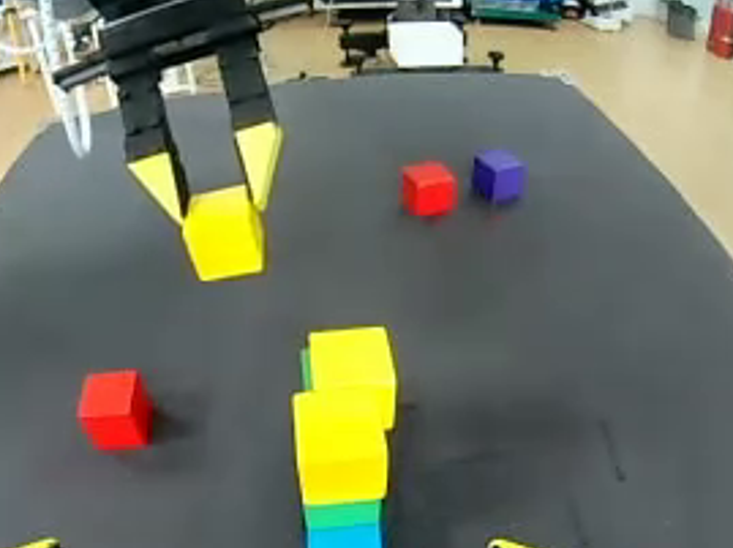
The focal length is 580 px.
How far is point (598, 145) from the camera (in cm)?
49.5
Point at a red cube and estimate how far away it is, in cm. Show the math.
Position in the image: (110, 407)
Edges: (115, 372), (115, 448)
Size in the image = 448 - 372 = 76 px
Actual size ≈ 4.1 cm
Depth = focal length · actual size / size in the image = 580 · 4.1 / 76 = 31.3 cm
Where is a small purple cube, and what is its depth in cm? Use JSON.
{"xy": [500, 175], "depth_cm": 41.7}
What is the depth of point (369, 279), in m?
0.383
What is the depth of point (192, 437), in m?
0.307
